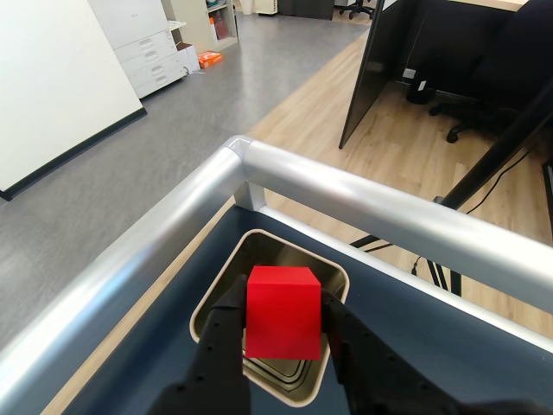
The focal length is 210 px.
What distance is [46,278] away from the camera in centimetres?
91.1

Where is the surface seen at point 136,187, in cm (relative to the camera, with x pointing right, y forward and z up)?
(-71.8, 114.3, 10.9)

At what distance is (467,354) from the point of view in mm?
192

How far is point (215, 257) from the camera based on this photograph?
0.231m

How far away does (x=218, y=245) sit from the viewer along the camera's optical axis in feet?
0.777

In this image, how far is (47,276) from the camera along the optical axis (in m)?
0.916

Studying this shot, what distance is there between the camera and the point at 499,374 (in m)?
0.183

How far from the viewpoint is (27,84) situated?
1017mm

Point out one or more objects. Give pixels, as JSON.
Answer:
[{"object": "cube", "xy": [283, 313]}, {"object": "brushed silver rail", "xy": [363, 213]}, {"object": "tin", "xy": [259, 249]}]

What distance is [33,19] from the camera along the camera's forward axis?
930 millimetres
